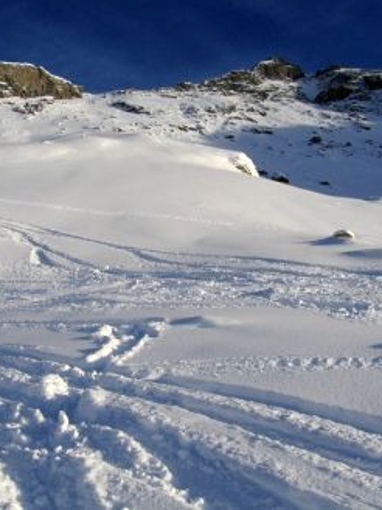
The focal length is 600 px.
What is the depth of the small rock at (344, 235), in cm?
994.5
